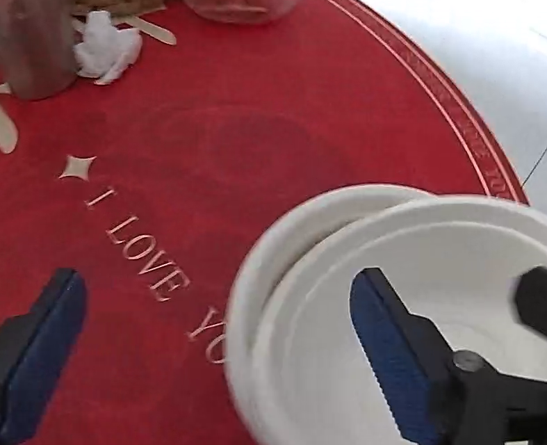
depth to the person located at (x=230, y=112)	not found
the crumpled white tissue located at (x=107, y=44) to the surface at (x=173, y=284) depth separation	7.2 cm
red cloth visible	yes
